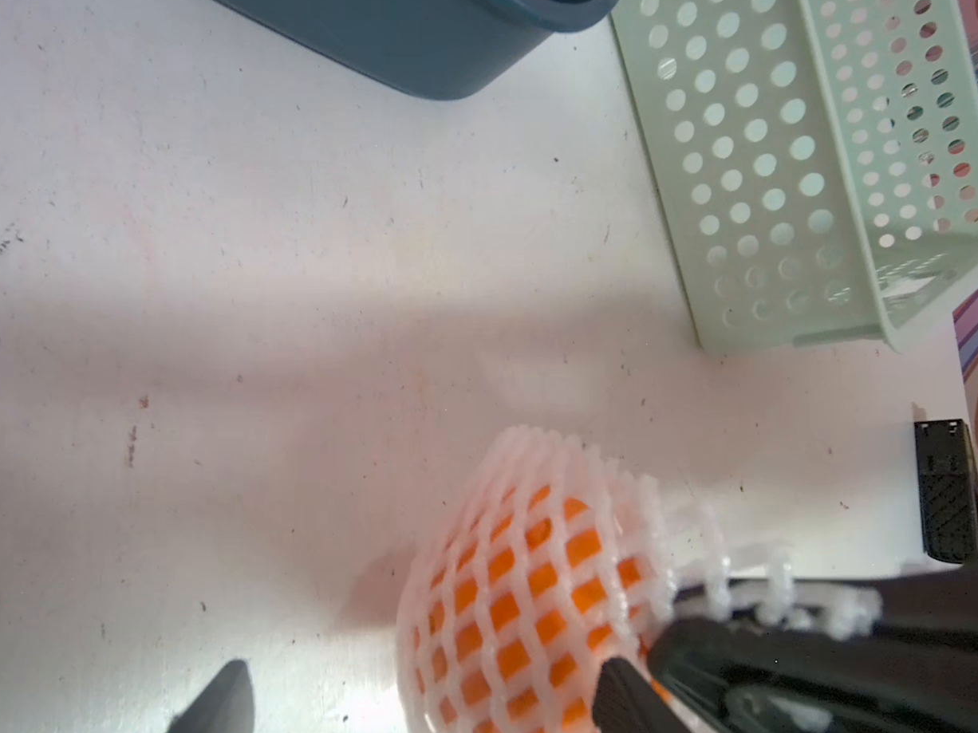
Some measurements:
[request] The mint perforated basket seen at (786, 25) sits on which side of the fingers, left or right?
[reply] right
[request] Using the camera on the wrist, should the hand be nudged up or down to point right at the mint perforated basket seen at (786, 25)?
[reply] up
[request] The mint perforated basket seen at (786, 25) is how far from the camera?
[reply] 210 mm
